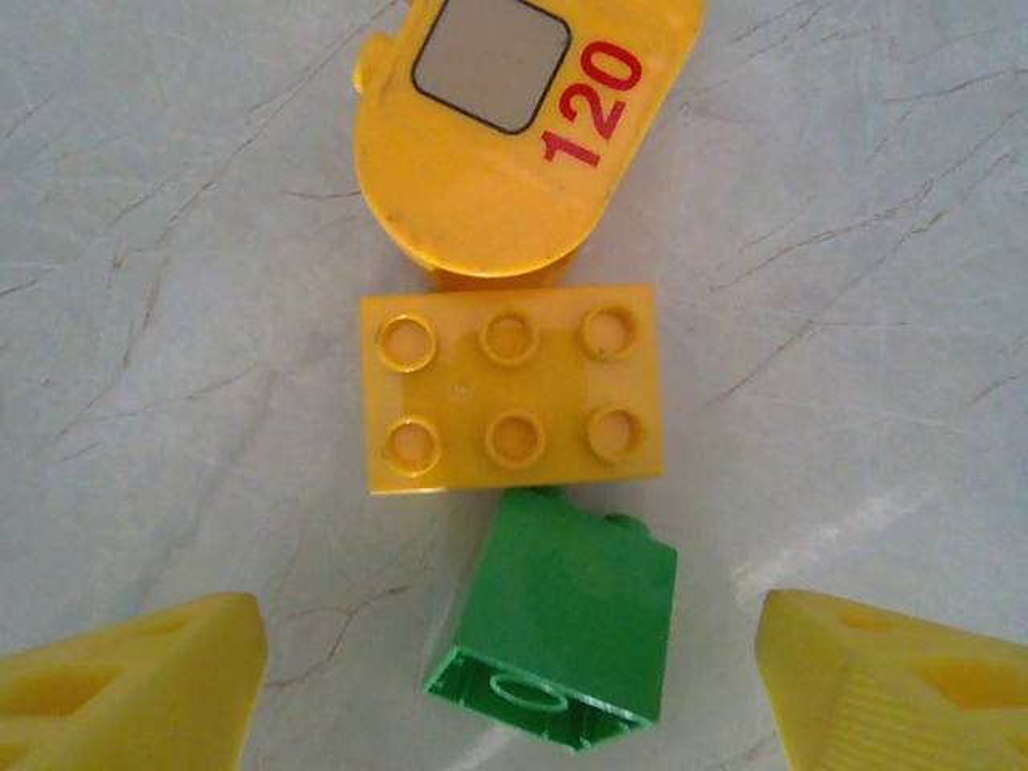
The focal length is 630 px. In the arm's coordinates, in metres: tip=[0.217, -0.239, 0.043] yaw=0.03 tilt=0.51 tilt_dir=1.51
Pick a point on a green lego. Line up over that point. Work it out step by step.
Green lego: at (554, 654)
Where the gripper would land: (509, 623)
Error right in the picture ≈ 0.006 m
Error up in the picture ≈ -0.005 m
Picture right, in the arm's axes = (cos(yaw), sin(yaw)) = (cos(0.03), sin(0.03)) = (1.000, 0.030)
Picture up, in the arm's axes = (-sin(yaw), cos(yaw)) = (-0.030, 1.000)
Move = error right · picture right + error up · picture up = 0.006 · (1.000, 0.030) + (-0.005) · (-0.030, 1.000) = (0.006, -0.005) m
Target = tip + move = (0.217, -0.239) + (0.006, -0.005) = (0.223, -0.244) m
Length of the move = √(0.006² + (-0.005)²) = 0.008 m
Lined up before moving (within 0.02 m)? 0.008 < 0.02, so yes
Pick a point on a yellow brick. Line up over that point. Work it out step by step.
Yellow brick: at (498, 389)
Where the gripper would land: (509, 623)
Error right in the picture ≈ -0.002 m
Error up in the picture ≈ 0.035 m
Picture right, in the arm's axes = (cos(yaw), sin(yaw)) = (cos(0.03), sin(0.03)) = (1.000, 0.030)
Picture up, in the arm's axes = (-sin(yaw), cos(yaw)) = (-0.030, 1.000)
Move = error right · picture right + error up · picture up = -0.002 · (1.000, 0.030) + 0.035 · (-0.030, 1.000) = (-0.003, 0.035) m
Target = tip + move = (0.217, -0.239) + (-0.003, 0.035) = (0.214, -0.204) m
Length of the move = √((-0.003)² + 0.035²) = 0.035 m
Lined up before moving (within 0.02 m)? 0.035 ≥ 0.02, so no
